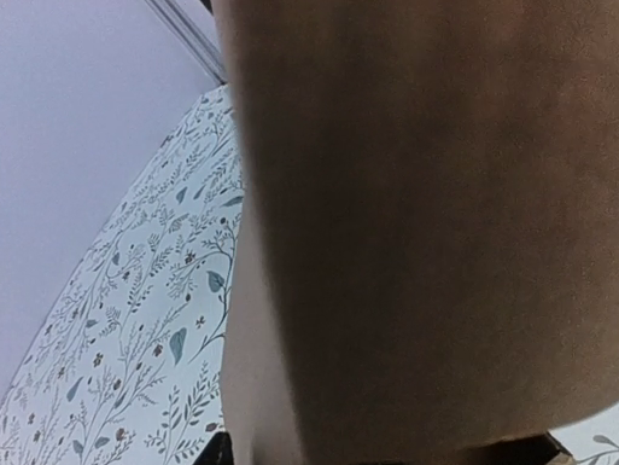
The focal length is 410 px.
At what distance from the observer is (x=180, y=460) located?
23.1 centimetres

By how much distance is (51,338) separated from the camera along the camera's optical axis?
0.459 meters

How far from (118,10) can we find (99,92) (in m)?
0.162

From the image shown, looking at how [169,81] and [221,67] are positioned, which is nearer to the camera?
[169,81]

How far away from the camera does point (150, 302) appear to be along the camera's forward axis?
14.53 inches

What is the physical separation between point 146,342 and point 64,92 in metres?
0.441

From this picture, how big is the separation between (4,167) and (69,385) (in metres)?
0.329

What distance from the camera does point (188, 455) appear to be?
0.229m

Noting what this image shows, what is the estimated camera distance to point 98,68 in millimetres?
575

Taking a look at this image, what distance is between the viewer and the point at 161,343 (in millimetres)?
319

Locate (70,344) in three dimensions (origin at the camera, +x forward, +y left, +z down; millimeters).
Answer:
(414, 279, 131)

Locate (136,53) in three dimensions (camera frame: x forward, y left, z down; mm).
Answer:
(629, 298, -313)

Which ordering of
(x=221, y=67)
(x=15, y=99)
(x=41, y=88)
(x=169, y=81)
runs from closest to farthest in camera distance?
1. (x=15, y=99)
2. (x=41, y=88)
3. (x=169, y=81)
4. (x=221, y=67)

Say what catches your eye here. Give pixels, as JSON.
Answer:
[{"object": "paper box", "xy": [445, 198]}]

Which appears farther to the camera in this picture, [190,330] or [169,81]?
[169,81]

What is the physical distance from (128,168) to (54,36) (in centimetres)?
25.4

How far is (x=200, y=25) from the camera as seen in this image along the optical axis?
0.685 metres

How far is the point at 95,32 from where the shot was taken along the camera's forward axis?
0.565m
